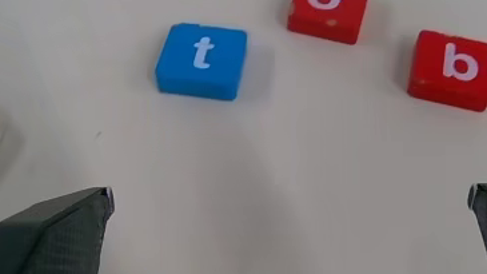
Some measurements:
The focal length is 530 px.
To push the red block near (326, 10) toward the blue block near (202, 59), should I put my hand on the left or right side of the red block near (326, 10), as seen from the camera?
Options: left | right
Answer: right
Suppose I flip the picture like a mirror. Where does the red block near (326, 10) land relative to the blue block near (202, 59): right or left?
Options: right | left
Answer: left
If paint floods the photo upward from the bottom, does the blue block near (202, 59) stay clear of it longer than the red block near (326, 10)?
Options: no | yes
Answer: no
